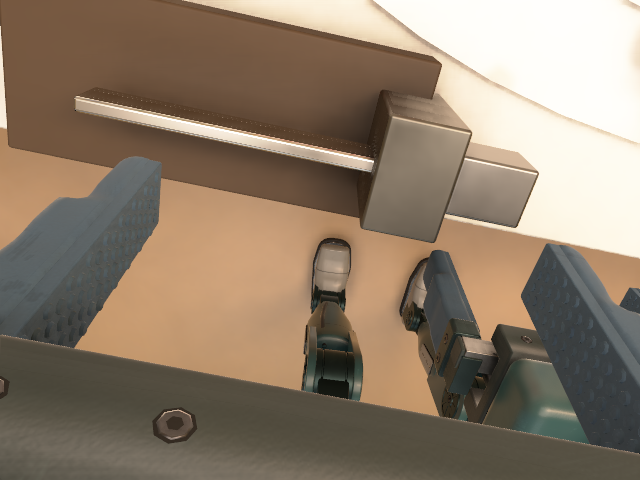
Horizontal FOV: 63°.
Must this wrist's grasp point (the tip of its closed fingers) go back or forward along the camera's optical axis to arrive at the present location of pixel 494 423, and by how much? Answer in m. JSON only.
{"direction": "forward", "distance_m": 0.052}

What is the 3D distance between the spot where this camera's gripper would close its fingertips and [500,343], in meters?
0.099

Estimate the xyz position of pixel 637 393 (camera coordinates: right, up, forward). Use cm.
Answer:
(6.2, -3.0, 10.2)

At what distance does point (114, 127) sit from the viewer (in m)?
0.307

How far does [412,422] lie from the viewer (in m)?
0.065

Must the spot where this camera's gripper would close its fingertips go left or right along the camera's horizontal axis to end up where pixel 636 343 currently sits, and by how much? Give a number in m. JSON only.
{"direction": "right", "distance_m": 0.059}

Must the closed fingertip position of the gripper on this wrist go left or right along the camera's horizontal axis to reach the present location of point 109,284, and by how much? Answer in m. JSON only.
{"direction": "left", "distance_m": 0.057}

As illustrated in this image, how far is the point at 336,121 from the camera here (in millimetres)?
301

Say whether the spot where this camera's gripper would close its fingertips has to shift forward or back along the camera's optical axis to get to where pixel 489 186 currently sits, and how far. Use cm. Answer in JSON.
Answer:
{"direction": "forward", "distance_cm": 10.8}

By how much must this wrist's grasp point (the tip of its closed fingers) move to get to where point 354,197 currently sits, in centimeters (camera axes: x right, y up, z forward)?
(1.2, 2.4, 16.9)

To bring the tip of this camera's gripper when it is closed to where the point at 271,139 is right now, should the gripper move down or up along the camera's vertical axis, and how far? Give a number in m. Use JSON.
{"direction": "up", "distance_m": 0.047}

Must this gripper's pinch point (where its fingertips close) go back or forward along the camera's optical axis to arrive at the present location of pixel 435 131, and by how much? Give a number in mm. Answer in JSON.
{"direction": "forward", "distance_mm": 89}

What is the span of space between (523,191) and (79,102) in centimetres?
22.2

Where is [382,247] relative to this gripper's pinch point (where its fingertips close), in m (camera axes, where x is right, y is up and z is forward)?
(0.151, -0.022, 1.192)

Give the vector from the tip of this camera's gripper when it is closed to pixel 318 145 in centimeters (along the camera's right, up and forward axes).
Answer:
(-1.0, 4.5, 10.9)

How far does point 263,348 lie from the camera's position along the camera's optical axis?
4.924 ft

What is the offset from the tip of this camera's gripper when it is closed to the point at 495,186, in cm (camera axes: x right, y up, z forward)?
(7.8, 2.4, 10.8)

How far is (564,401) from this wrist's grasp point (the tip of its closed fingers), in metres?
0.100
